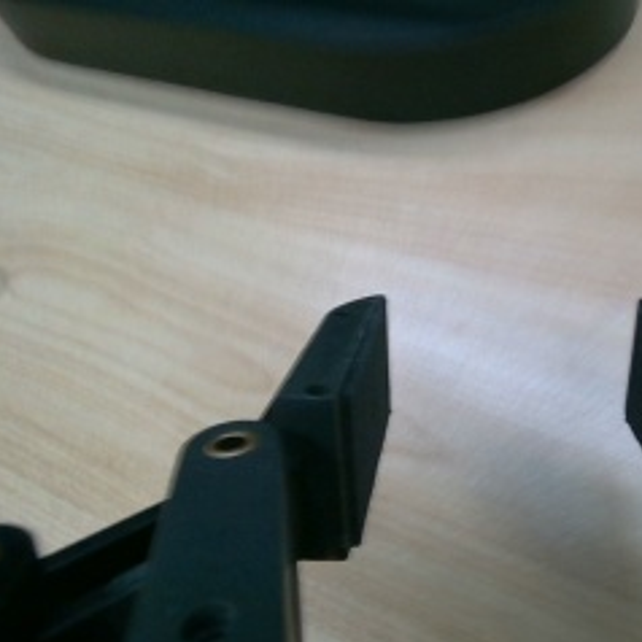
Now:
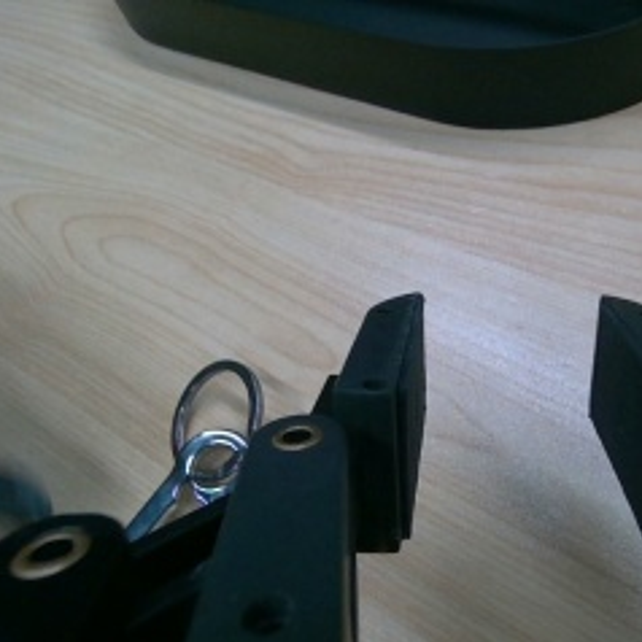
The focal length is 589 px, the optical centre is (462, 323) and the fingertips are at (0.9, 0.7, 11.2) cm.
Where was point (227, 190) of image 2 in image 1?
[142, 209]
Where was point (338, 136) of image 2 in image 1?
[256, 142]
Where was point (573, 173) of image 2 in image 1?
[502, 163]
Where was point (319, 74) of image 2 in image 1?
[233, 80]
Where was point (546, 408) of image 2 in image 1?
[496, 408]
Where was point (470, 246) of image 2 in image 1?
[404, 246]
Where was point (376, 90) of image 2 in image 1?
[294, 92]
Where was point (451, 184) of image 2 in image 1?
[380, 183]
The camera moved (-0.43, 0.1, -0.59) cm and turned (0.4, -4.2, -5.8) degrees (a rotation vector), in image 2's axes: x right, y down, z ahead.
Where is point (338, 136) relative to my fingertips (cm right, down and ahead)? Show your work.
Match in image 1: (256, 142)
Lens distortion: small
Without the rotation = (256, 142) rotated by (-0.4, 4.2, 5.8) degrees = (322, 133)
Parallax in x = 322 - 338 = -16 px
Pixels from centre = 322 - 462 = -140 px
Depth = (focal length × move right - pixels from centre × move ahead) / parallax = (589 × (-0.43) - (-140) × (-0.59)) / (-16) = (-253.27 - 82.6) / (-16) = -335.87 / (-16) = 21.0 cm
Right of the camera = (x - centre x) × depth / focal length = (338 - 462) × 21.0 / 589 = -4.4 cm
Down from the camera = (y - centre y) × depth / focal length = (136 - 323) × 21.0 / 589 = -6.7 cm
Offset = (right, down, depth) - fingertips = (-4.4, -6.7, 21.0) - (0.9, 0.7, 11.2) = (-5.3, -7.4, 9.8) cm
If I closed now, would that point be between the fingertips? no
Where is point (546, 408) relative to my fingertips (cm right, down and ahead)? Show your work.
Match in image 1: (496, 408)
Lens distortion: small
Without the rotation = (496, 408) rotated by (-0.4, 4.2, 5.8) degrees = (530, 418)
Parallax in x = 530 - 546 = -16 px
Pixels from centre = 530 - 462 = 68 px
Depth = (focal length × move right - pixels from centre × move ahead) / parallax = (589 × (-0.43) - 68 × (-0.59)) / (-16) = (-253.27 - (-40.12)) / (-16) = -213.15 / (-16) = 13.3 cm
Right of the camera = (x - centre x) × depth / focal length = (546 - 462) × 13.3 / 589 = 1.9 cm
Down from the camera = (y - centre y) × depth / focal length = (408 - 323) × 13.3 / 589 = 1.9 cm
Offset = (right, down, depth) - fingertips = (1.9, 1.9, 13.3) - (0.9, 0.7, 11.2) = (1.0, 1.2, 2.1) cm
If I closed now, would that point be between the fingertips? no
